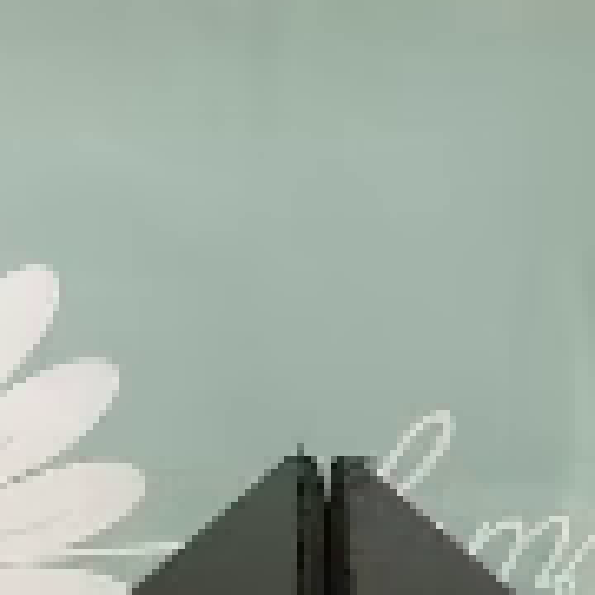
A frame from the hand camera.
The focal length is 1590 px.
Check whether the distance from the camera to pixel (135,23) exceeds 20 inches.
no

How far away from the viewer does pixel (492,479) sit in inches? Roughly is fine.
approximately 12 inches

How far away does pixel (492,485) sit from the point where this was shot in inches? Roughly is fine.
approximately 12 inches

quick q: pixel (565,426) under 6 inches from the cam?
no

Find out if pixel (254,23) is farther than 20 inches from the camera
no

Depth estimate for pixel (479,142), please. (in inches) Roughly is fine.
approximately 12 inches

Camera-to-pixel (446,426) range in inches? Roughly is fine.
approximately 12 inches

